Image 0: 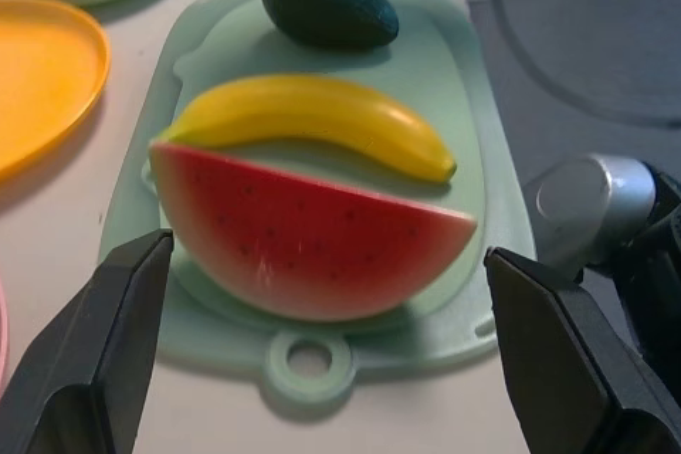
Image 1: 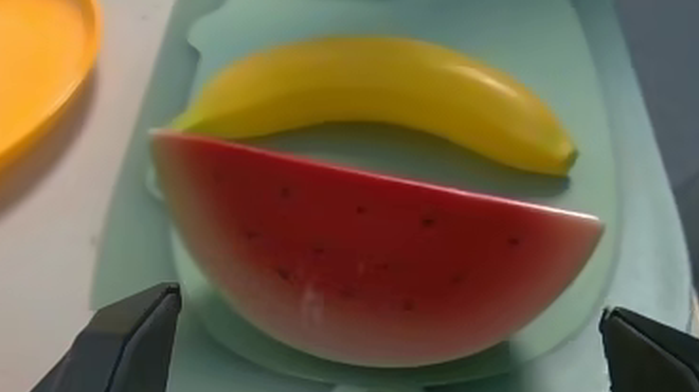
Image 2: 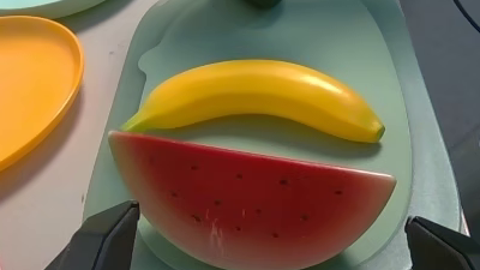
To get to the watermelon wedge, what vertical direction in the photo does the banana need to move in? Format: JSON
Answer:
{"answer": "down"}
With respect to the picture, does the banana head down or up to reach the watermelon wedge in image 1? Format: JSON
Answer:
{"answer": "down"}
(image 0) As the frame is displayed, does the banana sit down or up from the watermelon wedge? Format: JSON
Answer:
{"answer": "up"}
